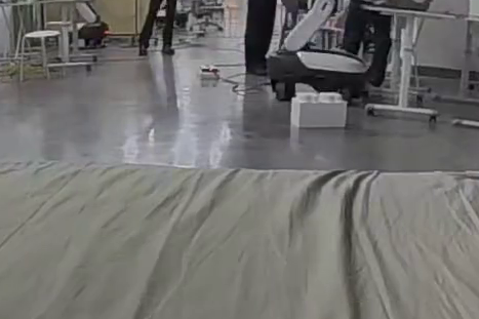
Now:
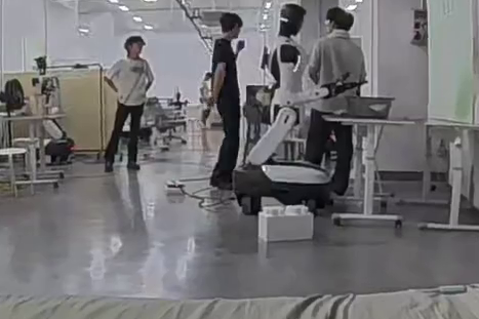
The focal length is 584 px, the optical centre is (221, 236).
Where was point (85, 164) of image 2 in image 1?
[119, 48]
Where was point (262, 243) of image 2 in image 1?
[293, 129]
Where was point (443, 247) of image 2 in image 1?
[477, 145]
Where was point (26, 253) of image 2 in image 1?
[57, 135]
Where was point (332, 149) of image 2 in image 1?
[370, 40]
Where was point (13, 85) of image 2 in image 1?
out of view
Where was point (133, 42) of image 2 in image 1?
out of view
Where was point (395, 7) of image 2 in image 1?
out of view
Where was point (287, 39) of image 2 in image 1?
out of view
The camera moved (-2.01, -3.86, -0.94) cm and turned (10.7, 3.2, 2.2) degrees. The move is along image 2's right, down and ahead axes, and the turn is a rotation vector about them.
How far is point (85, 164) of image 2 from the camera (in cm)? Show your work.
In image 1: (119, 48)
Lens distortion: too large to triangulate
Estimated depth ≈ 705.1 cm
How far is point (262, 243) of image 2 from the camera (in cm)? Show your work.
In image 1: (293, 129)
Lens distortion: small
Corrected for the turn = (293, 129) rotated by (-10.7, -3.2, -2.2) degrees = (257, 238)
Parallax in x = 257 − 262 = -5 px, too small to triangulate
Estimated depth ≈ 363.2 cm
